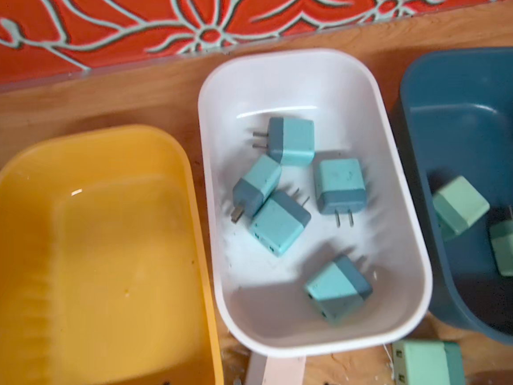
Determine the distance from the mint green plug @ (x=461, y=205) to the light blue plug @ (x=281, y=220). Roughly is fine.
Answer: Straight line: 0.17 meters.
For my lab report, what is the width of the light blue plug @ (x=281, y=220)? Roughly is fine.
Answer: 0.04 meters, roughly.
